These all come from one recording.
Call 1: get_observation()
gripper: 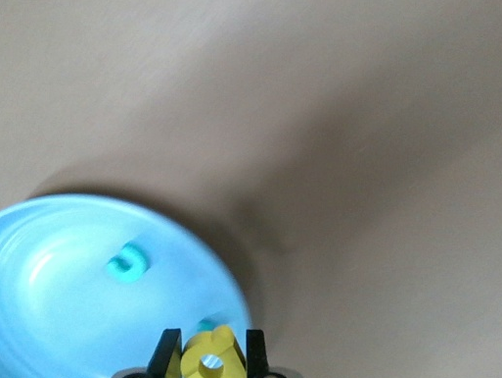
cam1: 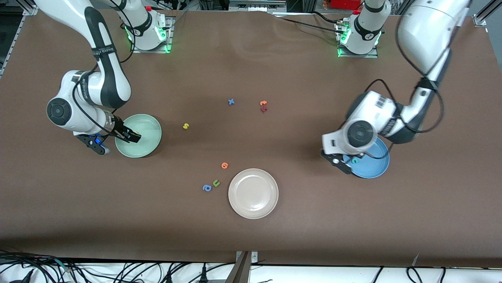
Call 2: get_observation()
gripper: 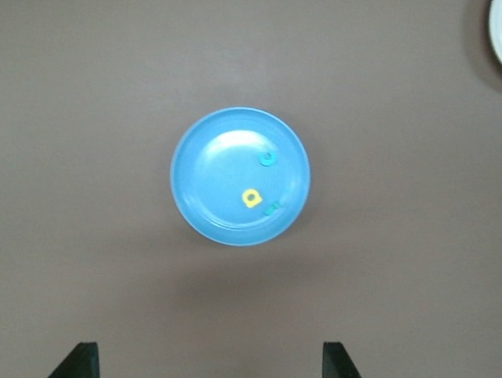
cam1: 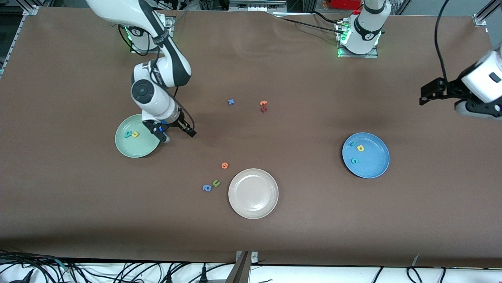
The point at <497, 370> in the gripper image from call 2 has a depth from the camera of 63.1 centimeters.
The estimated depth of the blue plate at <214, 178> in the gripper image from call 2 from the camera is 55.8 centimeters.
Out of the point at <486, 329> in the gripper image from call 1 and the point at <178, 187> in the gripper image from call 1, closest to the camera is the point at <178, 187> in the gripper image from call 1.
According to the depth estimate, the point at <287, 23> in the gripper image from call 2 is 54.4 centimeters from the camera.
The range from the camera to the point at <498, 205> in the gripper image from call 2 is 59.7 centimeters.
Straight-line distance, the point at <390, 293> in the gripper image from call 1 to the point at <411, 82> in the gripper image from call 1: 13.7 centimeters.
